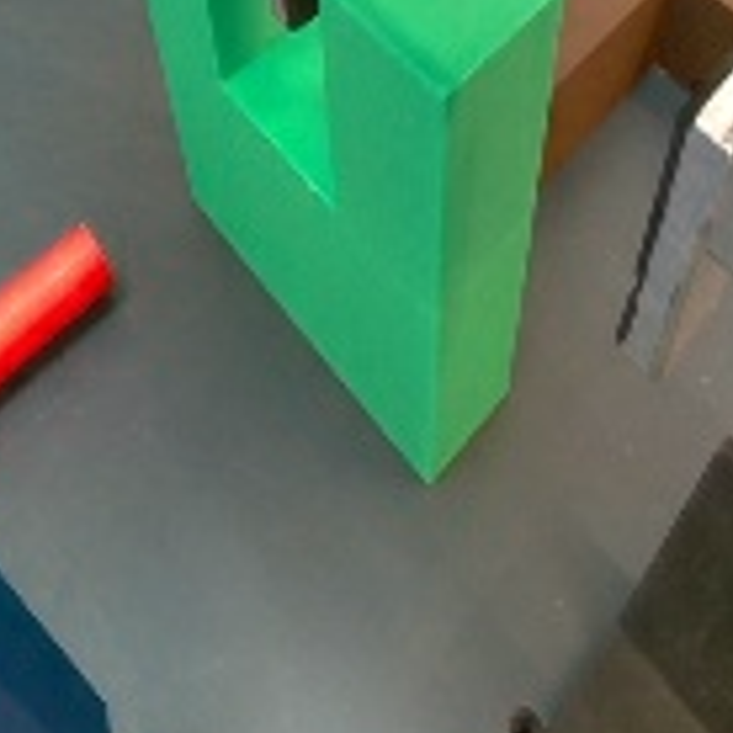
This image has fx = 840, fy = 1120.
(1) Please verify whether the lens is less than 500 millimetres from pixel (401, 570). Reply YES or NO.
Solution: YES
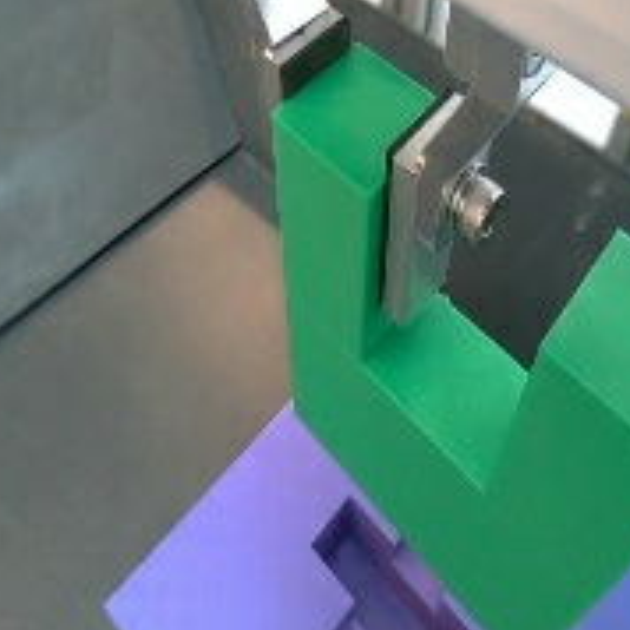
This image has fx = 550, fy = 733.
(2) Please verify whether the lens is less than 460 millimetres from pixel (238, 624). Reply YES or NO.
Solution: YES
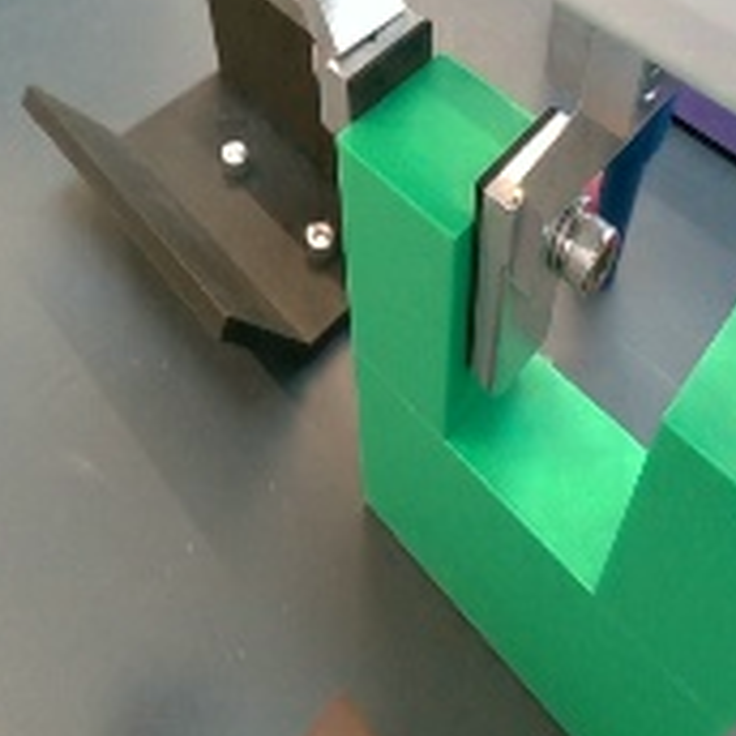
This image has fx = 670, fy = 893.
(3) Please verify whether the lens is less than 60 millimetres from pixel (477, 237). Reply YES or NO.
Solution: NO
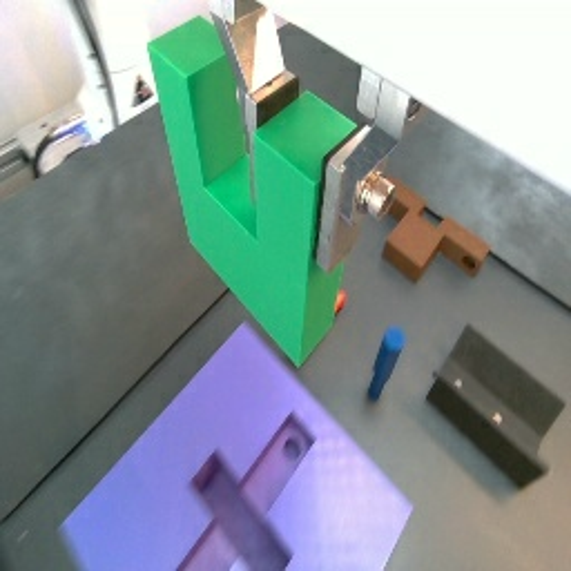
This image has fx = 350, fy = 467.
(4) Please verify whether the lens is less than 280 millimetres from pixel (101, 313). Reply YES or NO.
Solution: NO
